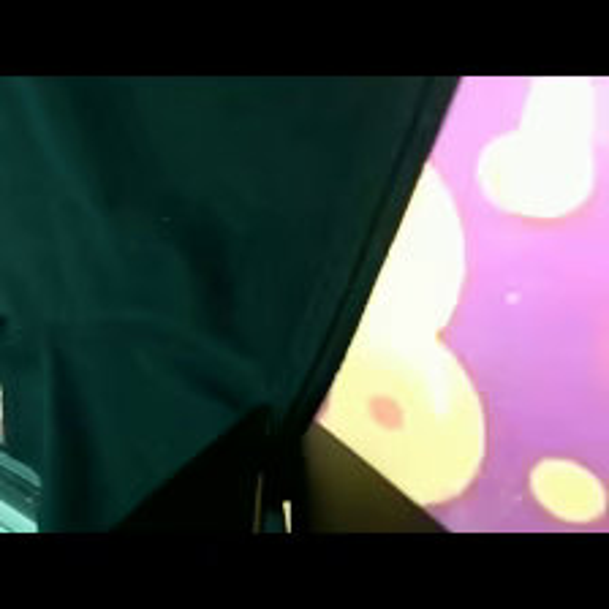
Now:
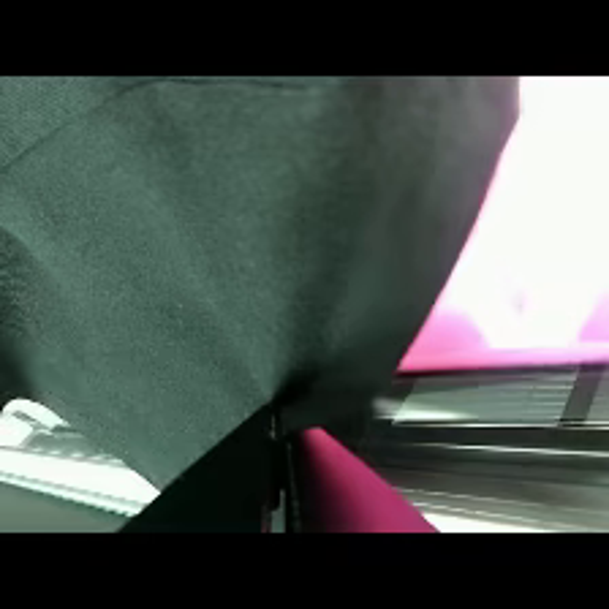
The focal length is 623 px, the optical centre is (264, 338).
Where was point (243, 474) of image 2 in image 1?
on the gripper
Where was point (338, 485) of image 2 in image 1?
on the gripper
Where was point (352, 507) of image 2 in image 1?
on the gripper
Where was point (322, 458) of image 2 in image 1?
on the gripper
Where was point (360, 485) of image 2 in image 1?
on the gripper
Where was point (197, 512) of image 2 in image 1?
on the gripper
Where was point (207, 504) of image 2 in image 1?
on the gripper
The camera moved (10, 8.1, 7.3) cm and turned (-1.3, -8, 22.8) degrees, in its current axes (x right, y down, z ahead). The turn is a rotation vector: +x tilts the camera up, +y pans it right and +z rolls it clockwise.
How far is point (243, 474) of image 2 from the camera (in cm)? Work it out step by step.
In image 1: it moves with the camera, so can't triangulate
Depth by eye ≈ 12.0 cm
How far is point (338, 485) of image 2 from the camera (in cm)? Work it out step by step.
In image 1: it moves with the camera, so can't triangulate
Depth by eye ≈ 11.6 cm
